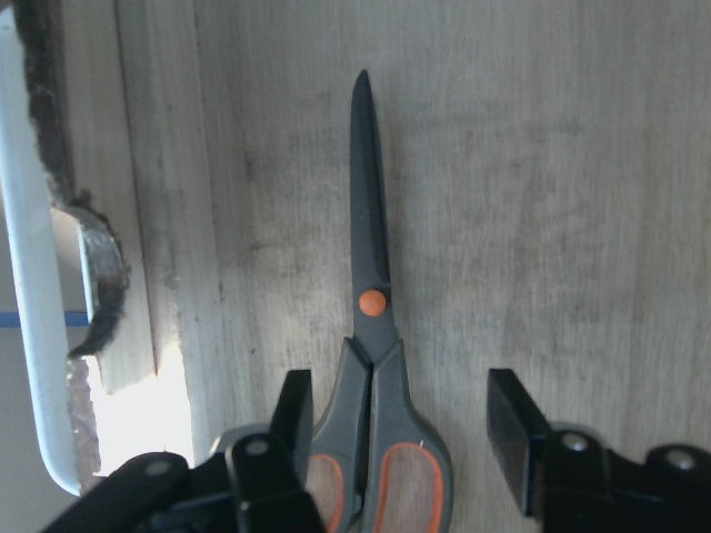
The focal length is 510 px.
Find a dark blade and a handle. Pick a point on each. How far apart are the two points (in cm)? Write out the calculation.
Dark blade: at (376, 333), depth ≈ 18.4 cm
Handle: at (411, 480), depth ≈ 19.2 cm
Offset in the image plane ≈ 5.8 cm
Depth offset = 19.2 − 18.4 = 0.8 cm
Distance = √(offset in the image plane² + depth offset²) = √(5.8² + 0.8²) = 5.9 cm
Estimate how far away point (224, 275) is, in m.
0.19
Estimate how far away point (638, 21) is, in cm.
18.0
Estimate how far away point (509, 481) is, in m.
0.12
